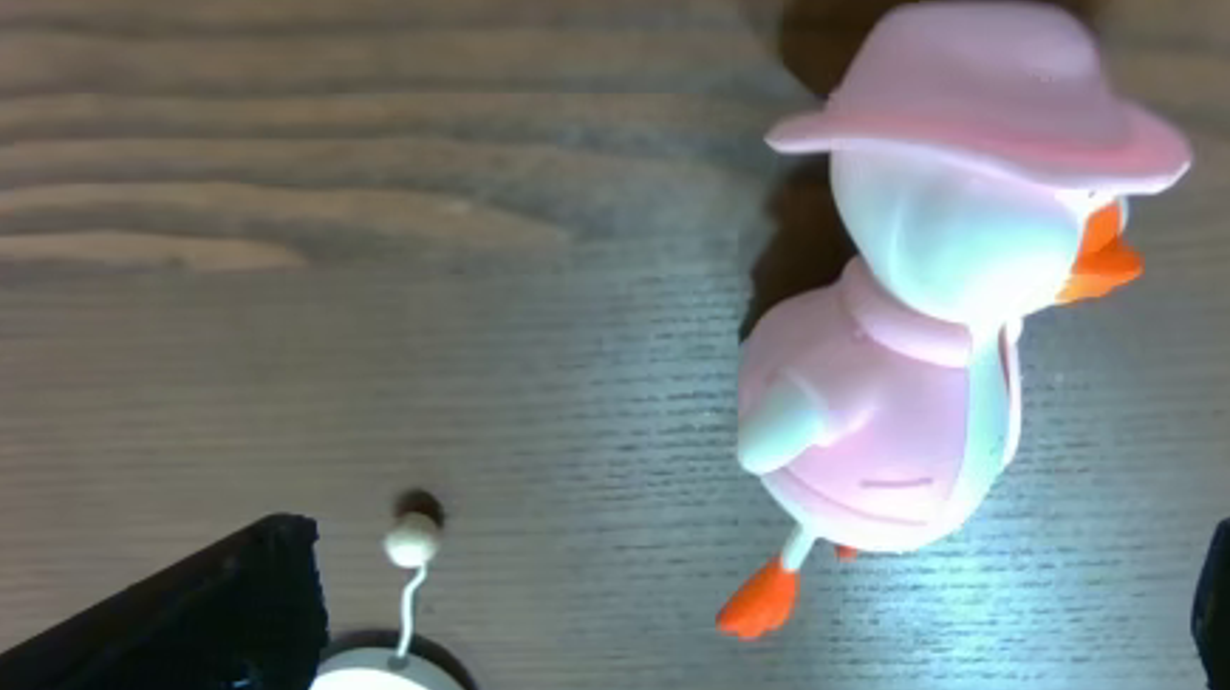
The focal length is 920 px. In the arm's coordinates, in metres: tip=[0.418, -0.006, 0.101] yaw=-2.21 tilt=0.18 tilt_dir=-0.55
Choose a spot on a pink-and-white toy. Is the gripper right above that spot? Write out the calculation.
Pink-and-white toy: pixel (993, 151)
Spot straight below the gripper: (749, 264)
Offset right in the image ≈ 0.035 m
Offset up in the image ≈ 0.036 m
Image right, in the arm's axes = (cos(yaw), sin(yaw)) = (cos(-2.21), sin(-2.21)) = (-0.597, -0.803)
Image up, in the arm's axes = (-sin(yaw), cos(yaw)) = (0.803, -0.597)
Move = offset right * image right + offset up * image up = 0.035 * (-0.597, -0.803) + 0.036 * (0.803, -0.597) = (0.008, -0.050) m
New position = tip + move = (0.418, -0.006) + (0.008, -0.050) = (0.426, -0.056) m
Distance to move = sqrt(0.008^2 + (-0.050)^2) = 0.051 m
Lined up (within 0.02 m)? 0.051 >= 0.02, so no
